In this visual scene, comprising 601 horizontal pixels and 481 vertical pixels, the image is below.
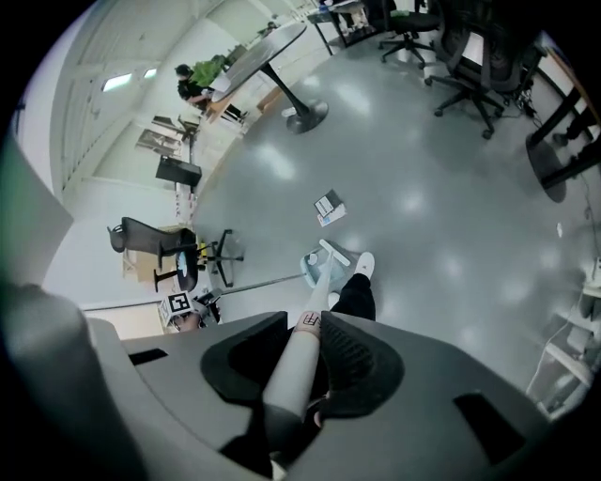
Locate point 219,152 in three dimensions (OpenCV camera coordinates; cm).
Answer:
(-195.7, -209.4, 271.0)

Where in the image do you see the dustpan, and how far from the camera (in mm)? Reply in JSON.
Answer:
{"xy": [315, 268], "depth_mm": 1032}

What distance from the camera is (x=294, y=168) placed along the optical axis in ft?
3.87

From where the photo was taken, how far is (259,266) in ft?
4.42

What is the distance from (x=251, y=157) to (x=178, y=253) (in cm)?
134.1

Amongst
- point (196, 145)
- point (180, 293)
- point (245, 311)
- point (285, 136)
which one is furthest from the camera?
point (196, 145)

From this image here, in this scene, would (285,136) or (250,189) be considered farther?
(250,189)

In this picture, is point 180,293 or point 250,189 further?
point 250,189

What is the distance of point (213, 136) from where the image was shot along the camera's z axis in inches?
121.90

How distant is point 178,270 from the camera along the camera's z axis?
3.888 ft

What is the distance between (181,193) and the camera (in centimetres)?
275.5

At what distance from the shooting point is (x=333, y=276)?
959 millimetres

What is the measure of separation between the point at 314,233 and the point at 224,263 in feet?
4.36

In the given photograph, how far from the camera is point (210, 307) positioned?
15.26 inches

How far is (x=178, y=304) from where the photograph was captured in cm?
29.6

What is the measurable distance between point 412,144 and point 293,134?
1059 millimetres

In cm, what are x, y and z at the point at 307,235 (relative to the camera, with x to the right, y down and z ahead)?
(3.5, -5.2, 108.2)

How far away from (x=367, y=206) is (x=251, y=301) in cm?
141.5

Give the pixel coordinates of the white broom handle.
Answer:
(296, 362)
